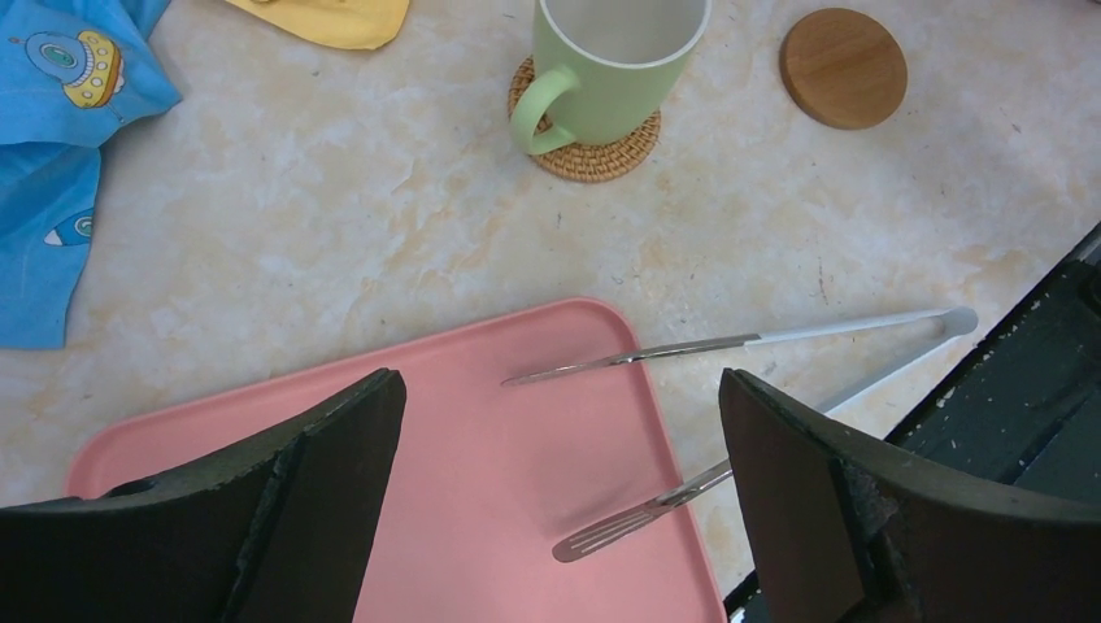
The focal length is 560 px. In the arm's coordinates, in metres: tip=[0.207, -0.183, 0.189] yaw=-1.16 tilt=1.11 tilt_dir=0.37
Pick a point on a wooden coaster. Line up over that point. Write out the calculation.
Wooden coaster: pixel (843, 61)
Going straight down, the gripper lands at: (533, 417)
Error right in the picture ≈ 0.208 m
Error up in the picture ≈ 0.243 m
Picture right, in the arm's axes = (cos(yaw), sin(yaw)) = (cos(-1.16), sin(-1.16)) = (0.399, -0.917)
Picture up, in the arm's axes = (-sin(yaw), cos(yaw)) = (0.917, 0.399)
Move = error right × picture right + error up × picture up = 0.208 × (0.399, -0.917) + 0.243 × (0.917, 0.399) = (0.306, -0.094) m
Goal = tip + move = (0.207, -0.183) + (0.306, -0.094) = (0.513, -0.277) m
Distance to move = √(0.306² + (-0.094)²) = 0.320 m
Lined up to begin with (within 0.02 m)? 0.320 ≥ 0.02, so no
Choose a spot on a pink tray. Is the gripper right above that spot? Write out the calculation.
Pink tray: pixel (525, 460)
Going straight down, the gripper lands at: (533, 417)
Error right in the picture ≈ -0.005 m
Error up in the picture ≈ -0.023 m
Picture right, in the arm's axes = (cos(yaw), sin(yaw)) = (cos(-1.16), sin(-1.16)) = (0.399, -0.917)
Picture up, in the arm's axes = (-sin(yaw), cos(yaw)) = (0.917, 0.399)
Move = error right × picture right + error up × picture up = -0.005 × (0.399, -0.917) + (-0.023) × (0.917, 0.399) = (-0.023, -0.005) m
Goal = tip + move = (0.207, -0.183) + (-0.023, -0.005) = (0.184, -0.188) m
Distance to move = √((-0.023)² + (-0.005)²) = 0.024 m
Lined up (within 0.02 m)? 0.024 ≥ 0.02, so no
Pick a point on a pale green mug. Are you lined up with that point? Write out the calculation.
Pale green mug: pixel (613, 44)
Going straight down, the gripper lands at: (533, 417)
Error right in the picture ≈ 0.042 m
Error up in the picture ≈ 0.216 m
Picture right, in the arm's axes = (cos(yaw), sin(yaw)) = (cos(-1.16), sin(-1.16)) = (0.399, -0.917)
Picture up, in the arm's axes = (-sin(yaw), cos(yaw)) = (0.917, 0.399)
Move = error right × picture right + error up × picture up = 0.042 × (0.399, -0.917) + 0.216 × (0.917, 0.399) = (0.215, 0.048) m
Goal = tip + move = (0.207, -0.183) + (0.215, 0.048) = (0.422, -0.135) m
Distance to move = √(0.215² + 0.048²) = 0.220 m
Lined up (within 0.02 m)? 0.220 ≥ 0.02, so no
